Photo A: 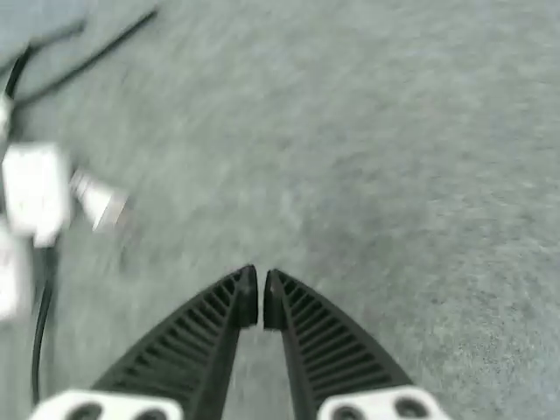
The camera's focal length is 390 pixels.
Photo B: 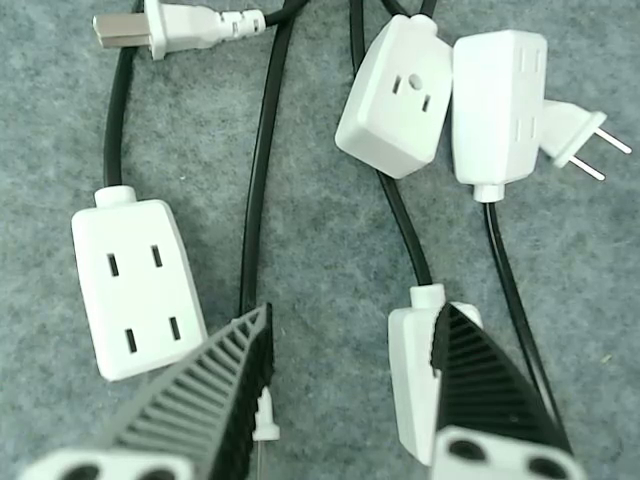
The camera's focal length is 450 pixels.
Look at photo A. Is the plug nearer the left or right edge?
left
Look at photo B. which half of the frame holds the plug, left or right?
left
